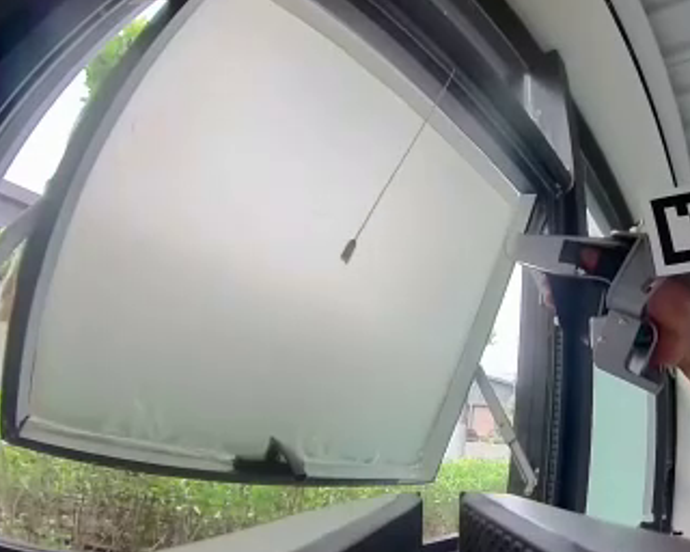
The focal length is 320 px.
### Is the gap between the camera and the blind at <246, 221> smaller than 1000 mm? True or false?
true

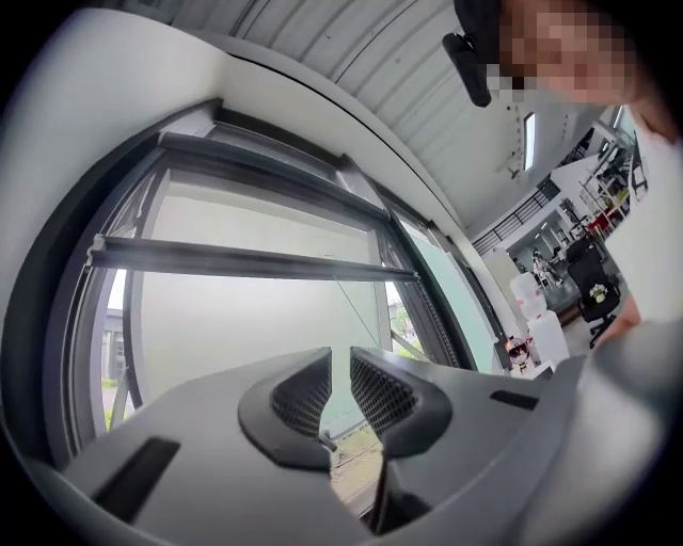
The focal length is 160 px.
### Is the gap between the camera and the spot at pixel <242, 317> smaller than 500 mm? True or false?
true

